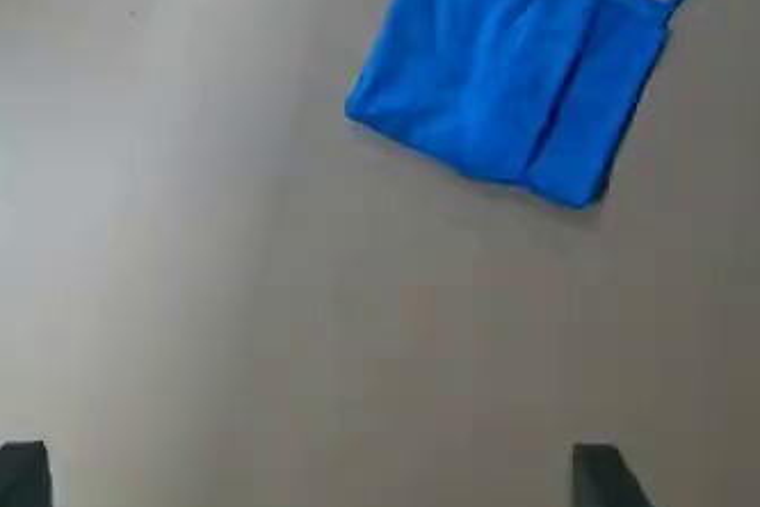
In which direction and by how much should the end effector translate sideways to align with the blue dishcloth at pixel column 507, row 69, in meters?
right by 0.10 meters

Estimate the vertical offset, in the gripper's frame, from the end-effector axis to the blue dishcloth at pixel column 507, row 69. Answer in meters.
up by 0.05 meters

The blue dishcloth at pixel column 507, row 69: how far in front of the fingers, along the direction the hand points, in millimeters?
417 millimeters

